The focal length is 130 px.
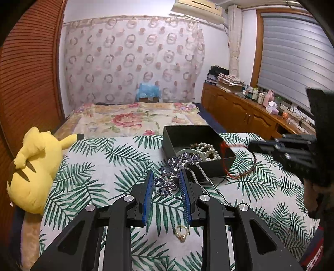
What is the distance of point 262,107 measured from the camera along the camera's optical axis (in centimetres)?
118.5

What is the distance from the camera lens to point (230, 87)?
1.523 m

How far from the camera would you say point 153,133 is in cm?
92.6

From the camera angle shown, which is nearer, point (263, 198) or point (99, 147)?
point (263, 198)

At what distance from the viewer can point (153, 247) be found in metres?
0.137

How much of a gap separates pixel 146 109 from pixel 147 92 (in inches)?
30.72

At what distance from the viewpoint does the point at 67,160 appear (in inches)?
9.56

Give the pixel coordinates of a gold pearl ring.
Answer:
(182, 231)

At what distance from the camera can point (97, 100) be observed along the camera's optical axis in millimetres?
1810

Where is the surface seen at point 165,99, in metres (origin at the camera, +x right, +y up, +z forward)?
(-0.028, 0.723, 2.102)

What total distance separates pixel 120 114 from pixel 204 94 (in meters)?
1.630

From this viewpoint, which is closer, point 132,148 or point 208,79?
point 132,148

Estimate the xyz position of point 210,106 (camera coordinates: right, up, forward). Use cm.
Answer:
(73.5, 59.7, 203.3)

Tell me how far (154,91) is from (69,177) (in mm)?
1934

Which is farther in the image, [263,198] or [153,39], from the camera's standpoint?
[153,39]

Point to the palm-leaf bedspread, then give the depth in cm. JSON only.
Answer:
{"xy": [100, 164], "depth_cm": 25.5}

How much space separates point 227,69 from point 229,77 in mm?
448

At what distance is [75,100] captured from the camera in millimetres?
1672

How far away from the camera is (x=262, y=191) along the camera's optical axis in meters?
0.226

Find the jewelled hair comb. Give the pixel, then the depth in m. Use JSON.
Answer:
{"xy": [174, 174], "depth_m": 0.130}
